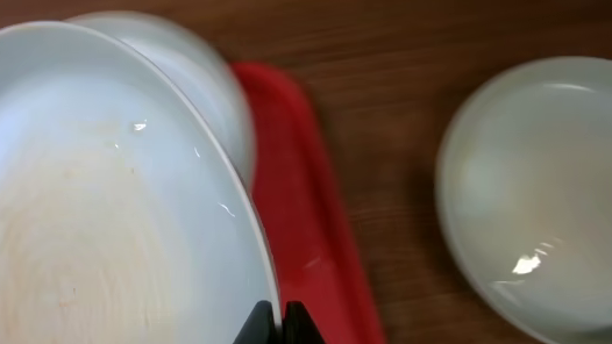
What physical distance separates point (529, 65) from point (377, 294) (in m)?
0.187

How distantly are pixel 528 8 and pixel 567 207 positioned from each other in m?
0.155

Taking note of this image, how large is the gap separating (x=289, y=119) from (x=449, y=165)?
11.5 centimetres

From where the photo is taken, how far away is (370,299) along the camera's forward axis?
24.1 centimetres

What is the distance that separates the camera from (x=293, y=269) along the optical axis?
0.242 metres

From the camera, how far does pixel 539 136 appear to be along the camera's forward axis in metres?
0.271

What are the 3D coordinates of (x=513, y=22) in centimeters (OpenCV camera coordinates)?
(15.7, -11.3, 29.9)

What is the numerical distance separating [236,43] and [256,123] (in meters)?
0.068

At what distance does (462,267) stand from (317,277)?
3.64 inches

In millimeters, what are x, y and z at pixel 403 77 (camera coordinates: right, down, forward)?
(70, -69, 283)

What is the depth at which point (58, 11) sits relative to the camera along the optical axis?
28.5cm

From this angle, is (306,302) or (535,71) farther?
(535,71)

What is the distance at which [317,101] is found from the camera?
0.274 m

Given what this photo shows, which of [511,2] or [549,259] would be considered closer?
[549,259]

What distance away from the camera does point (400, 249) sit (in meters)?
0.250

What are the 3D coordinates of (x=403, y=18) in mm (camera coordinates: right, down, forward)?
(74, -118, 296)

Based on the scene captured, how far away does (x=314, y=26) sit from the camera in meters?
0.291

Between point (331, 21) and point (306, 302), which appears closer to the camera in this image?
point (306, 302)

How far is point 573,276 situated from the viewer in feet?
0.815

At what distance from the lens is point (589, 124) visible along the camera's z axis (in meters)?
0.275

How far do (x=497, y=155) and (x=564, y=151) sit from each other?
47 millimetres
